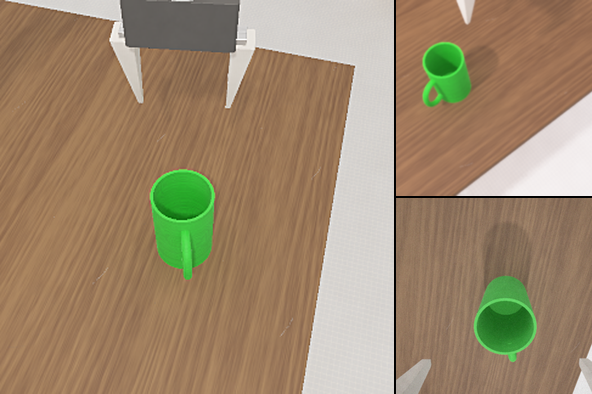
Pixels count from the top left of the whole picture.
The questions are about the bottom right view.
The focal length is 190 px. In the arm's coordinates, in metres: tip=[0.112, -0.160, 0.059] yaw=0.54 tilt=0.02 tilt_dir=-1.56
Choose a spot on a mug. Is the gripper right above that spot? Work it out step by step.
Mug: at (505, 318)
Where the gripper would land: (506, 298)
Offset right in the image ≈ -0.001 m
Offset up in the image ≈ -0.066 m
Image right, in the arm's axes = (cos(yaw), sin(yaw)) = (cos(0.54), sin(0.54)) = (0.858, 0.514)
Image up, in the arm's axes = (-sin(yaw), cos(yaw)) = (-0.514, 0.858)
Move = offset right × image right + offset up × image up = -0.001 × (0.858, 0.514) + (-0.066) × (-0.514, 0.858) = (0.033, -0.057) m
Goal = tip + move = (0.112, -0.160) + (0.033, -0.057) = (0.145, -0.217) m
Distance to move = √(0.033² + (-0.057)²) = 0.066 m
Lined up (within 0.02 m)? 0.066 ≥ 0.02, so no
